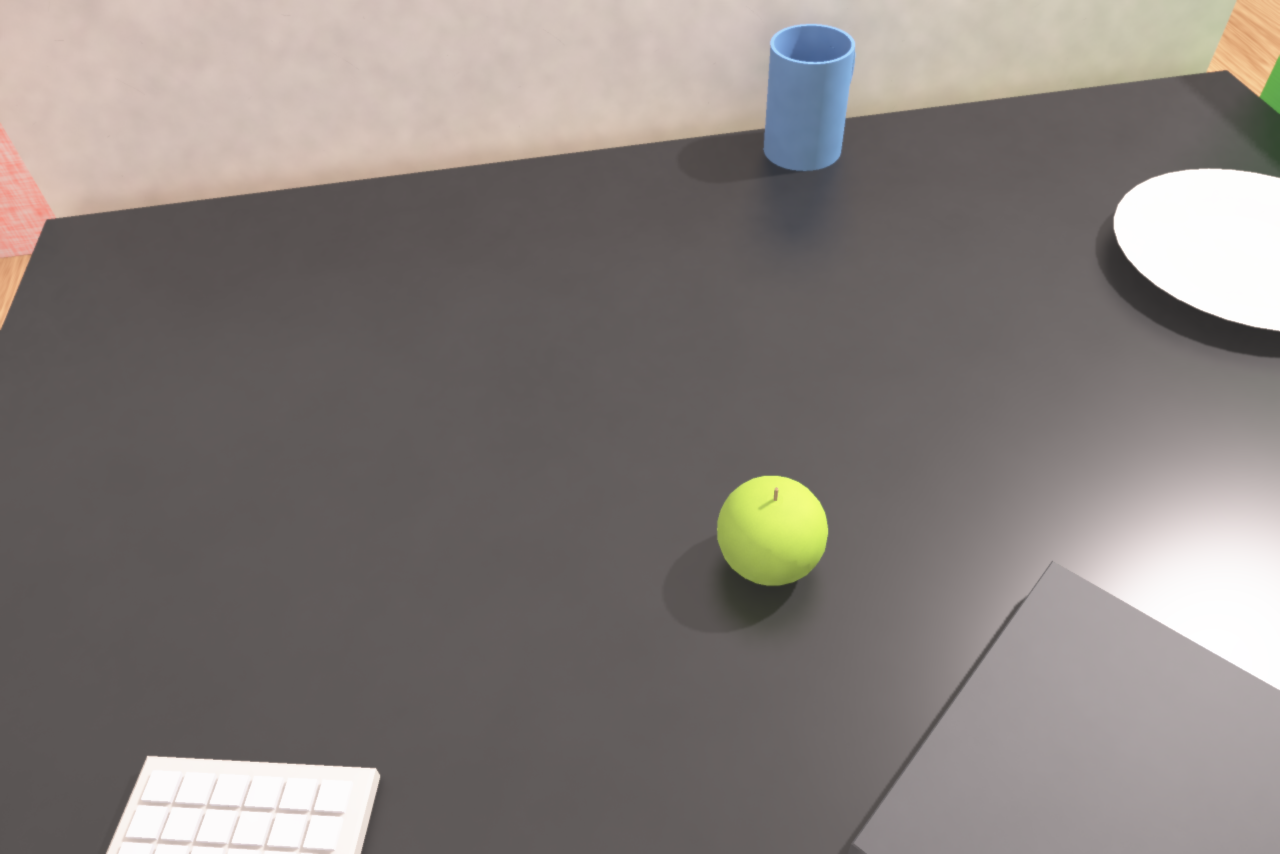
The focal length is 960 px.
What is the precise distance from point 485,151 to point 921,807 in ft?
2.440

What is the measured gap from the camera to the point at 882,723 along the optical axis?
1.783 ft

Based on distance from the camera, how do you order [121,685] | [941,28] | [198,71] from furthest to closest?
[941,28], [198,71], [121,685]

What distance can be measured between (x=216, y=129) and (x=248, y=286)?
193 mm

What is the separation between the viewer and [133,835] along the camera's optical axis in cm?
50.0

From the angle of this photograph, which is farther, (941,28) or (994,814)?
(941,28)

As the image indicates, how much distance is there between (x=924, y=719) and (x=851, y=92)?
0.686 metres

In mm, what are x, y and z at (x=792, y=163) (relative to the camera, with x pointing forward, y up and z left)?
(909, 249, -144)

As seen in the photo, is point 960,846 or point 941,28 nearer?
point 960,846

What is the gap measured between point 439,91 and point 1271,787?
2.752 ft

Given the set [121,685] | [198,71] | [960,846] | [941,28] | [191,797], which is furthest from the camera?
[941,28]

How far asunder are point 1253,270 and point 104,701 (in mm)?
894

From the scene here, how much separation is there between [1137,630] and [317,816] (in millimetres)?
461

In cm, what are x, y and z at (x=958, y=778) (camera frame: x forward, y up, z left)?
(49.3, -18.0, -16.3)

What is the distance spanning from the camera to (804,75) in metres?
0.842

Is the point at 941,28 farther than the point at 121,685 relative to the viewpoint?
Yes

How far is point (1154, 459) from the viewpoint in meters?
0.663

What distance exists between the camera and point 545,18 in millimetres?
887

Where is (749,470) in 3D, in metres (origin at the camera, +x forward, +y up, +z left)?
(0.670, -0.030, -0.076)

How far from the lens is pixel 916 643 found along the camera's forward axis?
0.576 m

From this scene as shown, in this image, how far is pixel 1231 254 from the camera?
31.49 inches

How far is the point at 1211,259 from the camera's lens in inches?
31.36

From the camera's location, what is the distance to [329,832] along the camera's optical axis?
49.8cm
